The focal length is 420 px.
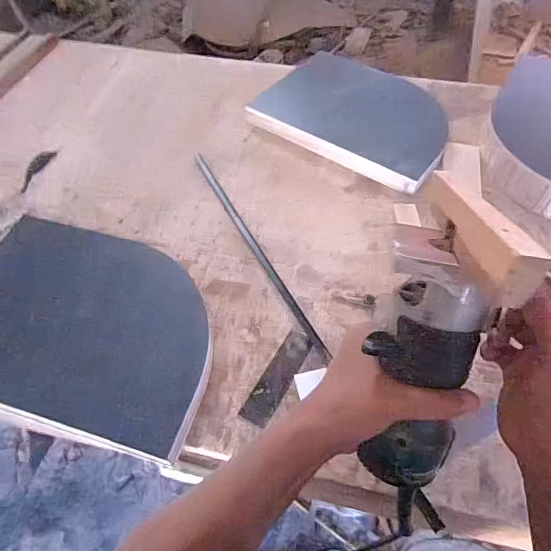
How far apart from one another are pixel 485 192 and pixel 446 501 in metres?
0.752

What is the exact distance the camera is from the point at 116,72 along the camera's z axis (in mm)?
1398

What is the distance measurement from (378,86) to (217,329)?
0.847 meters

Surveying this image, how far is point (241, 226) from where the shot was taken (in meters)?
0.986

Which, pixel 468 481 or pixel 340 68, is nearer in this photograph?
pixel 468 481

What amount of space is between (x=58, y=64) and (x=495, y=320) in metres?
1.593

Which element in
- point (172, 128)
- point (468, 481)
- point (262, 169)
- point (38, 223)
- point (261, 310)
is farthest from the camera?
point (172, 128)

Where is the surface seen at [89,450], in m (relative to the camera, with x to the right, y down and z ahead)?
(-0.652, 0.615, 1.464)

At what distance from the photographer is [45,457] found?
4.818 ft

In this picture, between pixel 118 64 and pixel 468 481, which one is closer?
pixel 468 481

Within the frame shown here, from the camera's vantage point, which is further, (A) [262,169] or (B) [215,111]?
(B) [215,111]

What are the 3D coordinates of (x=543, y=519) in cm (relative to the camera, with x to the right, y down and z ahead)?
(19.7, 17.9, 30.7)

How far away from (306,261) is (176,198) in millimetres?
370

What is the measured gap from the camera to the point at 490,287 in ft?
1.003

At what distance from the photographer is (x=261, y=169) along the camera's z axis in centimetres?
111.5

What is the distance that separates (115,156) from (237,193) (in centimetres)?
37.9

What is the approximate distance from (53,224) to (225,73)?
770 mm

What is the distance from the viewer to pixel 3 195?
3.440 feet

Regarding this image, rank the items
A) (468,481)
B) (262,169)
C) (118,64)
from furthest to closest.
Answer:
(118,64) → (262,169) → (468,481)

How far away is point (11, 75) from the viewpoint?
61.36 inches

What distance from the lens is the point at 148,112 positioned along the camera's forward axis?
1.332 m

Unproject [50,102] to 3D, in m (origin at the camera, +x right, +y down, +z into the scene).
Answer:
(-0.702, -0.539, 1.306)

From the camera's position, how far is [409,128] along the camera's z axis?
3.676ft
